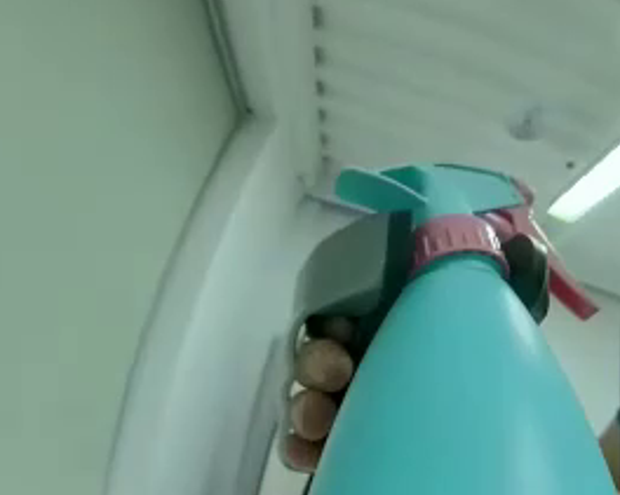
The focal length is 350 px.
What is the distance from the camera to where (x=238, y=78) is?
6.132 feet

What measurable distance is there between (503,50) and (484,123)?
486mm

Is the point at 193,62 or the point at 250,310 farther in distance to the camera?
the point at 250,310

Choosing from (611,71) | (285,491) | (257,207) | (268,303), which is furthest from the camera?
(268,303)

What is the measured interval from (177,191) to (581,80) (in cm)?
195.0

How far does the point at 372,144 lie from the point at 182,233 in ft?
4.450

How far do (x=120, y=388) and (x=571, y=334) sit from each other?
3060 mm

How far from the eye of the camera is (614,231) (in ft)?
6.271

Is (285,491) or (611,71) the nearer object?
(611,71)

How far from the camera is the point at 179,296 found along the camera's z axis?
175.5cm

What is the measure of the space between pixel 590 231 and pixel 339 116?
193.8 cm

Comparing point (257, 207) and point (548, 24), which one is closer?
point (548, 24)

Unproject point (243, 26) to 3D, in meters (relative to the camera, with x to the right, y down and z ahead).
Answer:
(-0.339, -0.963, 1.580)

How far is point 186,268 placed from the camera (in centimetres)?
180.5

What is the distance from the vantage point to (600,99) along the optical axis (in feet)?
4.435

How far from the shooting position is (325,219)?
2.963 meters

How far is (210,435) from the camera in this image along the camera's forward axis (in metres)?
2.162

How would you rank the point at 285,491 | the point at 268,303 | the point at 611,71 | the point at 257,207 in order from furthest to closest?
1. the point at 268,303
2. the point at 257,207
3. the point at 285,491
4. the point at 611,71

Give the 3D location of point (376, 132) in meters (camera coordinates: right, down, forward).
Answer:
(0.404, -0.764, 2.344)

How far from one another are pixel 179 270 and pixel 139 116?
0.728 m

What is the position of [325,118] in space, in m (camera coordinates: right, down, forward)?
(0.071, -0.852, 2.419)

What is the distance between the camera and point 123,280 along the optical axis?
150.2 cm

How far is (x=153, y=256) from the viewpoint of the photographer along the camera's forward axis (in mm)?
1683
